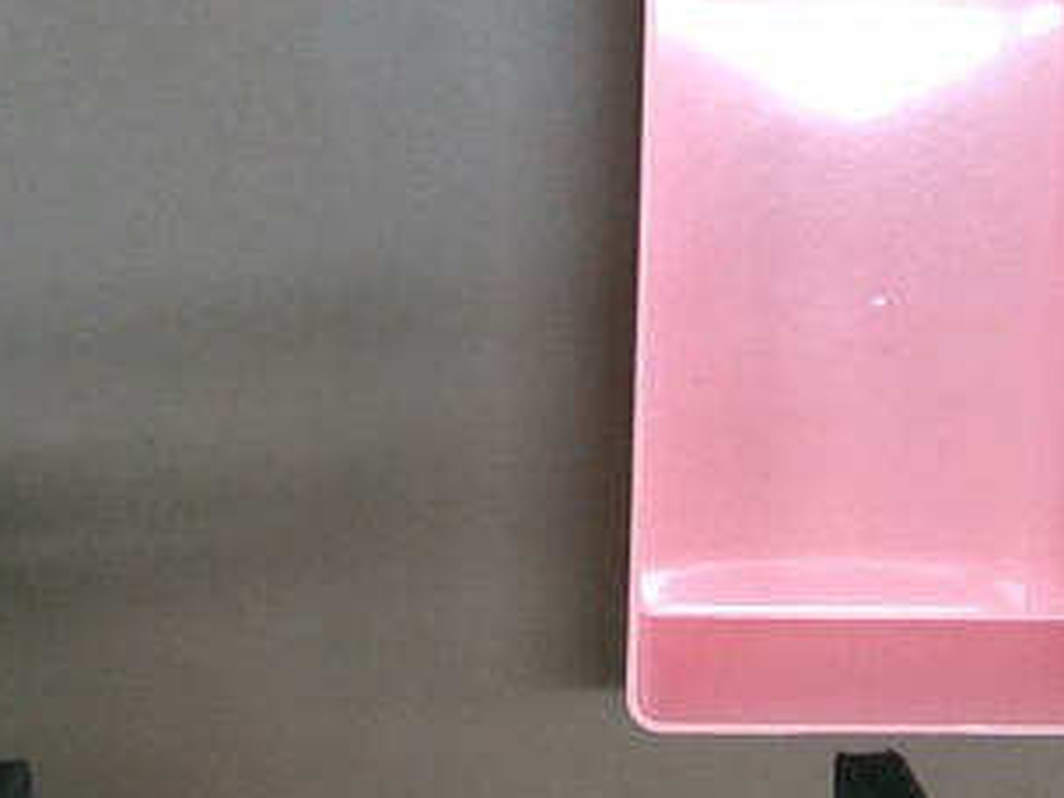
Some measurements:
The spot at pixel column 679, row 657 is 3.7 cm above the work surface.
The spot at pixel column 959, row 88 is 0.0 cm above the work surface.
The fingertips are 46.5 cm off the work surface.
